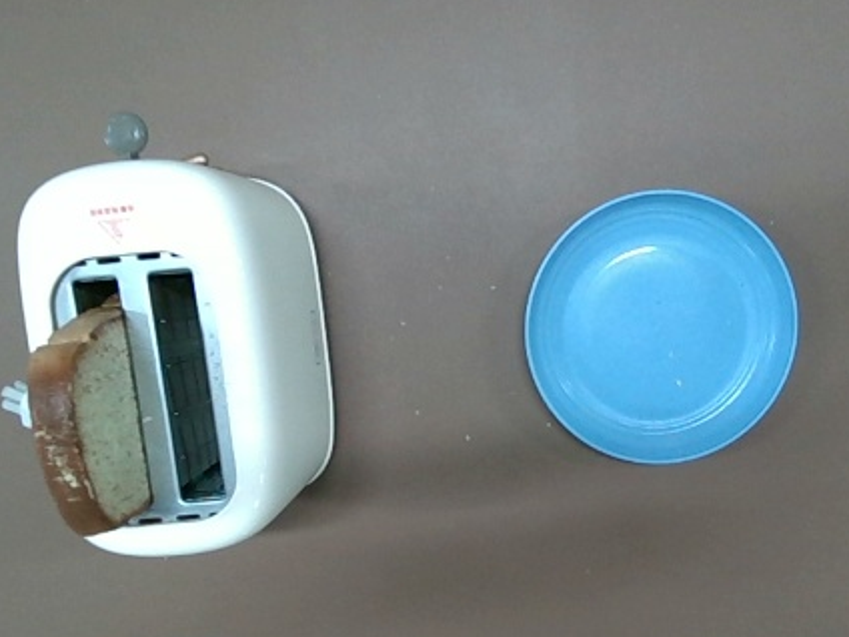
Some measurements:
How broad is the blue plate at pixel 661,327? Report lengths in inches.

About 7.9 in

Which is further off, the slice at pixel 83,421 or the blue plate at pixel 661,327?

The blue plate

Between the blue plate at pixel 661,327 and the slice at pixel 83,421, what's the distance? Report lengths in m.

About 0.388 m

